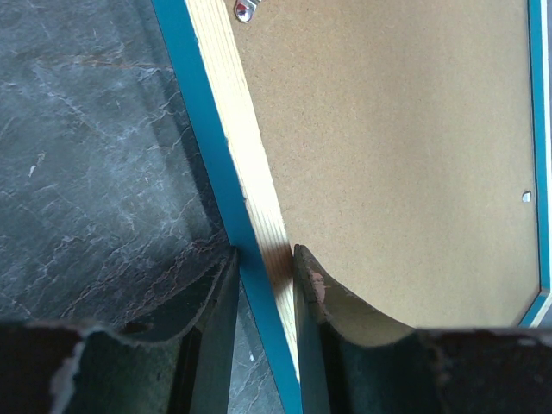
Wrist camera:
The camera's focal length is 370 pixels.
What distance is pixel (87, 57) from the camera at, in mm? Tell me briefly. Pixel (87, 57) is at a depth of 113 mm.
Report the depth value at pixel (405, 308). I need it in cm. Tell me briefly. In this image, the depth of pixel (405, 308) is roughly 22 cm.
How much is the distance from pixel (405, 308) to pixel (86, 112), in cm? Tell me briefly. The distance of pixel (405, 308) from pixel (86, 112) is about 20 cm.
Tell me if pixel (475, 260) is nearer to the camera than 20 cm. no
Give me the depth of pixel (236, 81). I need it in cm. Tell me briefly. The camera is separated from pixel (236, 81) by 13 cm.
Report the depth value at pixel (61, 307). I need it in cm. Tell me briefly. Measured from the camera, pixel (61, 307) is 11 cm away.
